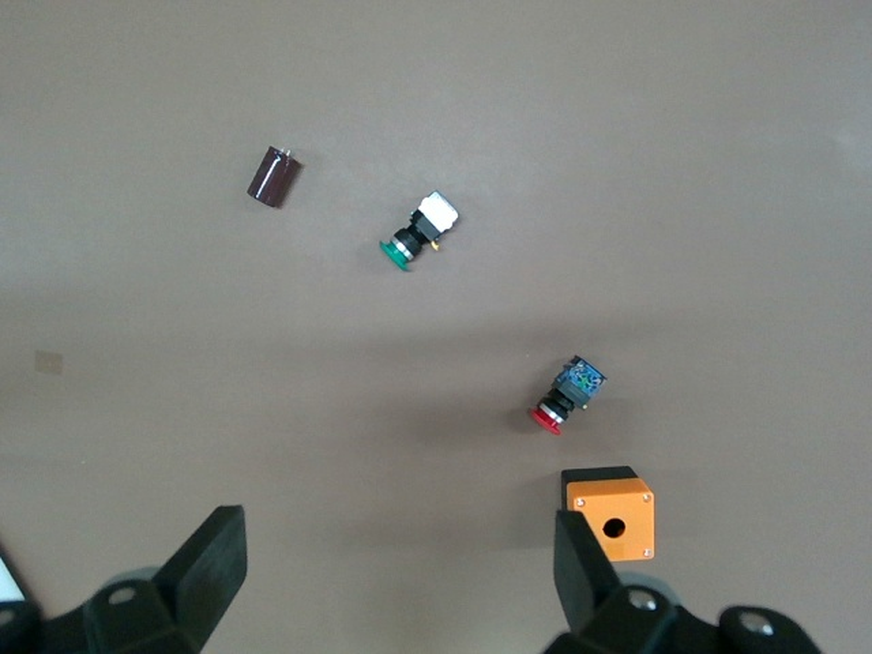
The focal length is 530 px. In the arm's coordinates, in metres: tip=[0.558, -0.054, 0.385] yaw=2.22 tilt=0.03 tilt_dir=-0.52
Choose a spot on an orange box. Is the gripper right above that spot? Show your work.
Orange box: at (611, 511)
Where the gripper would land: (436, 339)
Error right in the image ~ 0.168 m
Error up in the image ~ -0.161 m
Image right, in the arm's axes = (cos(yaw), sin(yaw)) = (cos(2.22), sin(2.22)) = (-0.605, 0.797)
Image up, in the arm's axes = (-sin(yaw), cos(yaw)) = (-0.797, -0.605)
Move = error right * image right + error up * image up = 0.168 * (-0.605, 0.797) + (-0.161) * (-0.797, -0.605) = (0.027, 0.231) m
New position = tip + move = (0.558, -0.054) + (0.027, 0.231) = (0.585, 0.177) m
Distance to move = sqrt(0.027**2 + 0.231**2) = 0.233 m
Lined up (within 0.02 m)? 0.233 >= 0.02, so no
